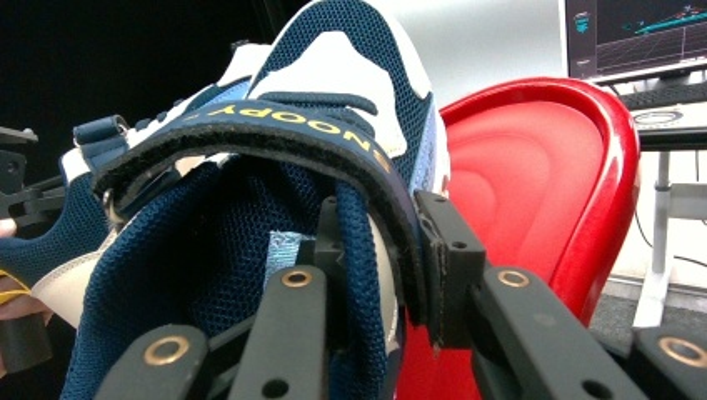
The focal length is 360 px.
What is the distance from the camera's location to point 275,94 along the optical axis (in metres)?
0.120

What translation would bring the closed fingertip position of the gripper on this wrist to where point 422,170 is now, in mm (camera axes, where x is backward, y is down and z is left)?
(-19, -17, -17)

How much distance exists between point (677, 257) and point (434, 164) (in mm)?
1883

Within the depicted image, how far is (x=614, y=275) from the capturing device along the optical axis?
59.04 inches

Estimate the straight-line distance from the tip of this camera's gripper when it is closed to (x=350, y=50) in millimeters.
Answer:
68

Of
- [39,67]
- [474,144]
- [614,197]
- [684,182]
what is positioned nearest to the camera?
[614,197]

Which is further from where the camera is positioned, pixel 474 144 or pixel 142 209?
pixel 474 144

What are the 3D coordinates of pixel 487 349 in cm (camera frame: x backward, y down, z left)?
(-6.8, 2.8, -2.6)

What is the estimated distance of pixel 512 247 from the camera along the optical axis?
0.168m

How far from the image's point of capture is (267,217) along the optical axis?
0.109 meters

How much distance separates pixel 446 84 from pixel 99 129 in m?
1.538

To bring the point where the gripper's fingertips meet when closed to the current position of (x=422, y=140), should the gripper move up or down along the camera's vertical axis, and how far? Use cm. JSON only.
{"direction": "up", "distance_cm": 2.8}

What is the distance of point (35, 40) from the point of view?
907 millimetres

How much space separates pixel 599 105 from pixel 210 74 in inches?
49.60

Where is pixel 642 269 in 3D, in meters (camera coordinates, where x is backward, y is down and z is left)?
(-1.487, 0.289, -1.200)

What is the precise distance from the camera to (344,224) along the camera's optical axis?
0.253ft

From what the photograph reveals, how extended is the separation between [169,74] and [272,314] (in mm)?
1276

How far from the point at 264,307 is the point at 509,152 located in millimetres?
179

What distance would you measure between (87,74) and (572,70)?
153.6cm

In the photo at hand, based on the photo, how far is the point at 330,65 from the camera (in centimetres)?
13.1

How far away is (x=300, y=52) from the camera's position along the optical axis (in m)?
0.140

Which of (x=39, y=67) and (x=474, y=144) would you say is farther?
(x=39, y=67)

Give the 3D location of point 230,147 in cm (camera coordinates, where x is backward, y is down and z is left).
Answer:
(-7.5, -1.1, 2.5)

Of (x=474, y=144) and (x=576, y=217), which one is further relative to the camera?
(x=474, y=144)

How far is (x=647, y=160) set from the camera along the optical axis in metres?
1.358

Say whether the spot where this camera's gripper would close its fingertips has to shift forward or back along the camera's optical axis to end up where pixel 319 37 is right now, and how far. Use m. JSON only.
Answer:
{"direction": "forward", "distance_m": 0.028}

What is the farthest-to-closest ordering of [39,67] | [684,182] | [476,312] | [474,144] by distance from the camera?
1. [684,182]
2. [39,67]
3. [474,144]
4. [476,312]
